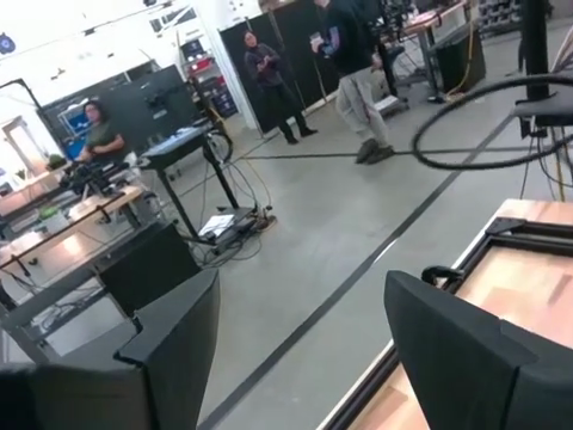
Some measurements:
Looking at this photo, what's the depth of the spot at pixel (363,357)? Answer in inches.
74.9 inches.
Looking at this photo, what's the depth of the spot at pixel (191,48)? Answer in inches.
213.7 inches.
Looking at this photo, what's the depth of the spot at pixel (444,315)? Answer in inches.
3.0 inches.
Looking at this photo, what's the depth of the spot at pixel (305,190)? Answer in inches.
157.5 inches.
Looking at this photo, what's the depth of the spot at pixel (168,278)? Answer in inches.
115.1 inches.
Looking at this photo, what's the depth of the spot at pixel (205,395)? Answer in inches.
80.4 inches.
